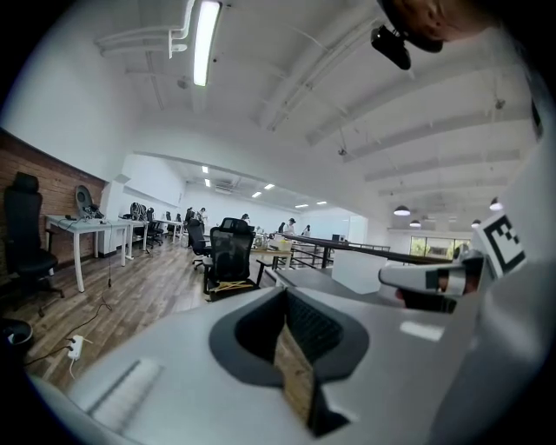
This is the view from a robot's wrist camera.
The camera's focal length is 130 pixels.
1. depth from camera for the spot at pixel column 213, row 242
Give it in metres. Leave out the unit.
1.33
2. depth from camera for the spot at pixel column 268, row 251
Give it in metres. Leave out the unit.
1.92
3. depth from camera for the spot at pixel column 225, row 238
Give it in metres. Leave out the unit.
1.42
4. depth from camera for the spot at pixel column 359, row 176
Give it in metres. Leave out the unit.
4.62
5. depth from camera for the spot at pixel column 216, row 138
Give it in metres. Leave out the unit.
2.30
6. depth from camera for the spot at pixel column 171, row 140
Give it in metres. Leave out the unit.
1.87
